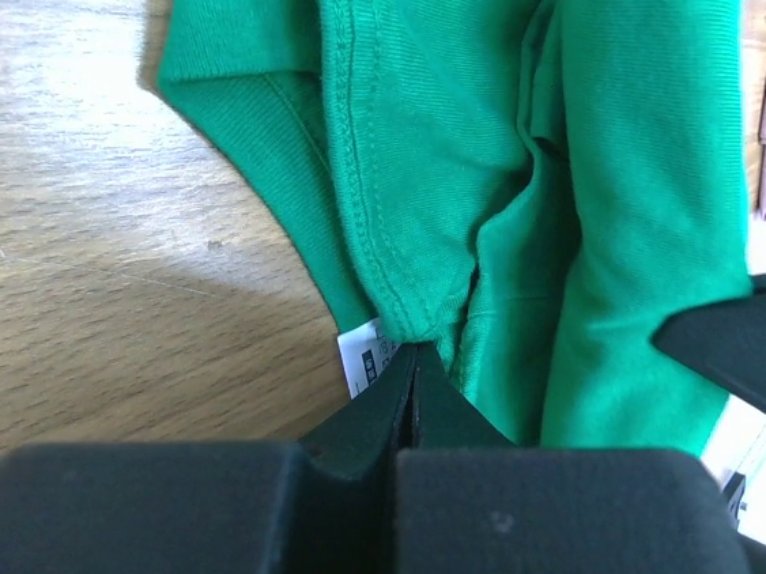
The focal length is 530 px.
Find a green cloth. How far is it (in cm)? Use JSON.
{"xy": [433, 114], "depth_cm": 12.5}
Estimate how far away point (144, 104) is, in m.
0.094
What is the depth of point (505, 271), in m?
0.147
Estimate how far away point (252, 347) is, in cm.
11.9
